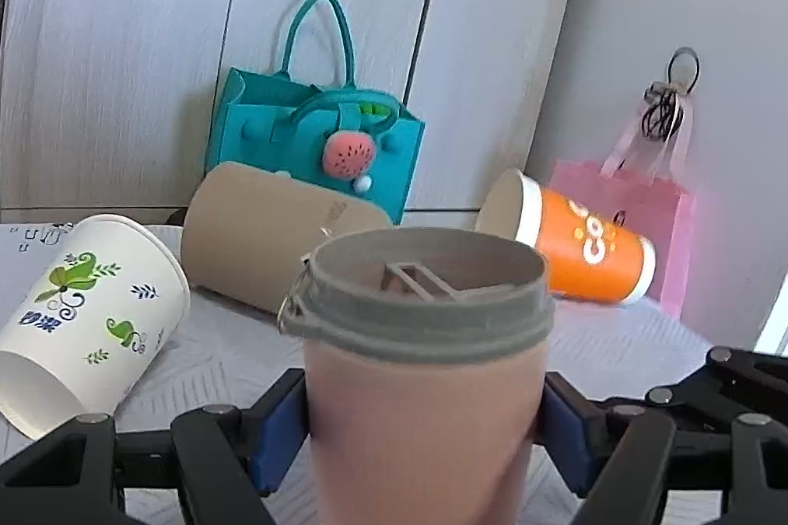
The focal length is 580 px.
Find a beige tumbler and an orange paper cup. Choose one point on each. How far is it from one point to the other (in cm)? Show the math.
Beige tumbler: at (249, 228), depth ≈ 28.4 cm
Orange paper cup: at (604, 263), depth ≈ 42.0 cm
Offset in the image plane ≈ 22.4 cm
Depth offset = 42.0 − 28.4 = 13.6 cm
Total distance = √(offset in the image plane² + depth offset²) = √(22.4² + 13.6²) = 26.2 cm
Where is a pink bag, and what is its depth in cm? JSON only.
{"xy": [651, 203], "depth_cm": 89.1}
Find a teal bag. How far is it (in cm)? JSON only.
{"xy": [275, 123], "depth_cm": 71.1}
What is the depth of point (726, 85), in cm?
83.7
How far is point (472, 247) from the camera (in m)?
0.15
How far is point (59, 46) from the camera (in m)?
0.67
